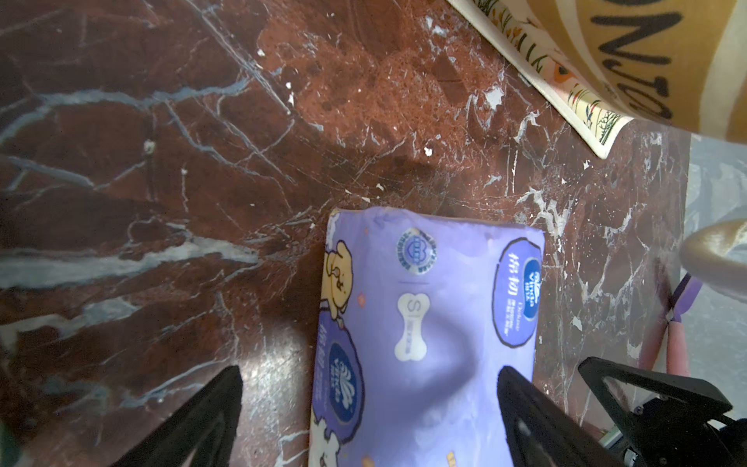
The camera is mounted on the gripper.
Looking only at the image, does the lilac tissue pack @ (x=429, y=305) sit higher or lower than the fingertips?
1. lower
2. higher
2

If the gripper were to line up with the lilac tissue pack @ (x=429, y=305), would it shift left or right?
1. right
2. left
1

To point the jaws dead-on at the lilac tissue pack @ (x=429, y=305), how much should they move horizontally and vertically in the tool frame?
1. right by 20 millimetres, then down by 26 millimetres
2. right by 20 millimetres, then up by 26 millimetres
2

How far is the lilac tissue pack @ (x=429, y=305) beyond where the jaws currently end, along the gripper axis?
8 millimetres

